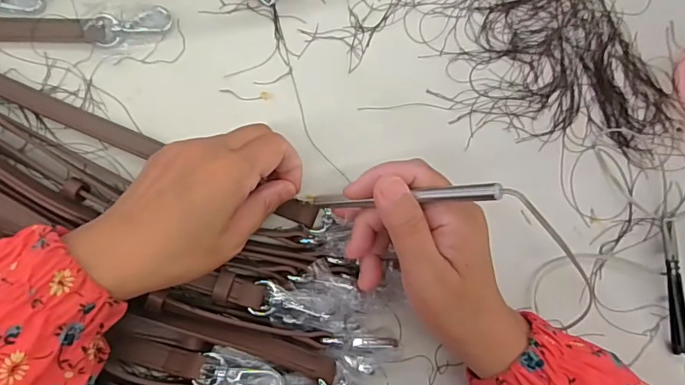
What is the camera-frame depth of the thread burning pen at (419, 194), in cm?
27.1
